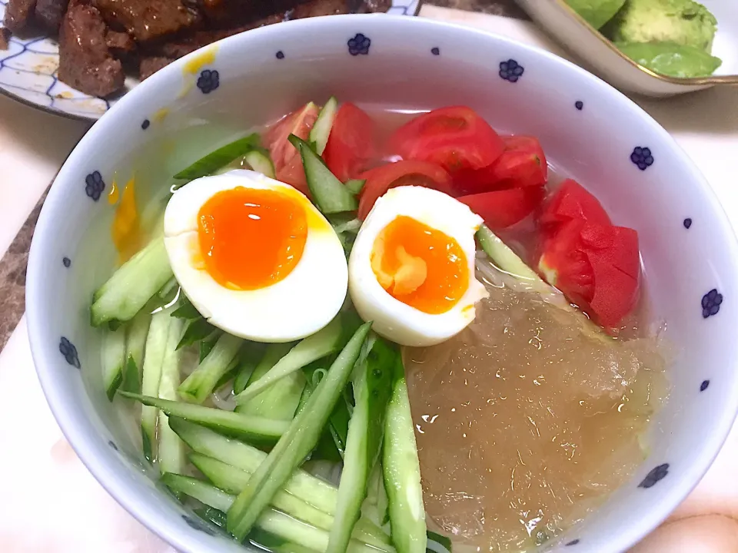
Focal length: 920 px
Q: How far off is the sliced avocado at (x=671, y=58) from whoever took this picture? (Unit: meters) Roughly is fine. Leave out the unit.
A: 0.33
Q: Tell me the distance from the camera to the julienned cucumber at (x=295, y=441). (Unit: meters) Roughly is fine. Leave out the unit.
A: 0.24
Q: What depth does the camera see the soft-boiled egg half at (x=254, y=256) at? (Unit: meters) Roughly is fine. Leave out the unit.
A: 0.26
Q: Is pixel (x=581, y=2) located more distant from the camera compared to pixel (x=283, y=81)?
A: Yes
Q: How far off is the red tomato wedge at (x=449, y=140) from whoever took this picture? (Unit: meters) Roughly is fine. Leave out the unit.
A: 0.29
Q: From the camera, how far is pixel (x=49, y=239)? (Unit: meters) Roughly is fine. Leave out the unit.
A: 0.23
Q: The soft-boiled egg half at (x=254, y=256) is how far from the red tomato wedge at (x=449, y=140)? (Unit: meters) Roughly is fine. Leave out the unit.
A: 0.07
